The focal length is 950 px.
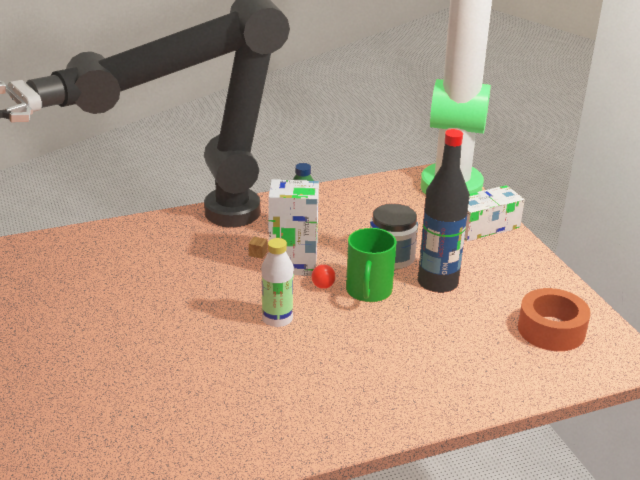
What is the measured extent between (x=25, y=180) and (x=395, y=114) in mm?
1643

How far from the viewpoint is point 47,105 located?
1.71 metres

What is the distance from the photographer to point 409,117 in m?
4.29

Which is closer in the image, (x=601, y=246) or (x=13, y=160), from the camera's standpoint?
(x=601, y=246)

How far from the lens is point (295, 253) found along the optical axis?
1728 mm

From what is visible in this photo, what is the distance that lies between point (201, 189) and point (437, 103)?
76.18 inches

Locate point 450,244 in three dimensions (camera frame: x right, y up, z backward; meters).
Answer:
(0.228, -0.008, -1.665)

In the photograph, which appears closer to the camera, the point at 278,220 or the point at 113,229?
the point at 278,220

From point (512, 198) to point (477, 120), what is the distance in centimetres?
17.0

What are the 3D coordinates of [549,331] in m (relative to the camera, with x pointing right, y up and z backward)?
(0.378, -0.151, -1.568)

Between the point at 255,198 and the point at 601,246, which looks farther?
the point at 601,246

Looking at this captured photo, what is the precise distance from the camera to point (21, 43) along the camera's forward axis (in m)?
3.64

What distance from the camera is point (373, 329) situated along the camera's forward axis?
1625 mm

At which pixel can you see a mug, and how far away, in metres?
(370, 268), 1.630 metres

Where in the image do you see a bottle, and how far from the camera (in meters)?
(444,221), 1.639 meters

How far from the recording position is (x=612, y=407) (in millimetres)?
2338

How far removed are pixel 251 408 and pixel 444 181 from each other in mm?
503

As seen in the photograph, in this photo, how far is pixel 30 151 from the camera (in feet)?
12.66

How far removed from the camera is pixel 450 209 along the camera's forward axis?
162.5 cm
